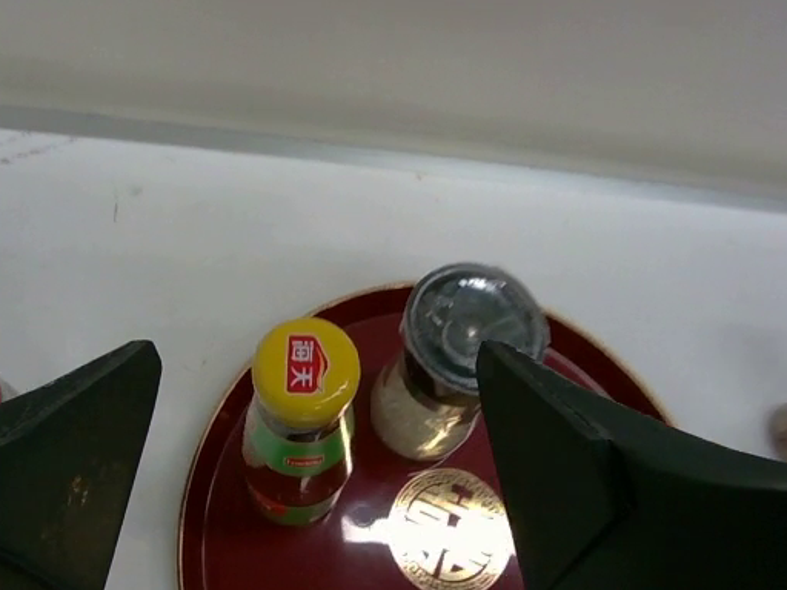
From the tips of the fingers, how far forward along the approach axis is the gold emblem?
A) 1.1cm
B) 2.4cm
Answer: B) 2.4cm
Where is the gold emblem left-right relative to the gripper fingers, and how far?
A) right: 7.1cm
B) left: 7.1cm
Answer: A) right: 7.1cm
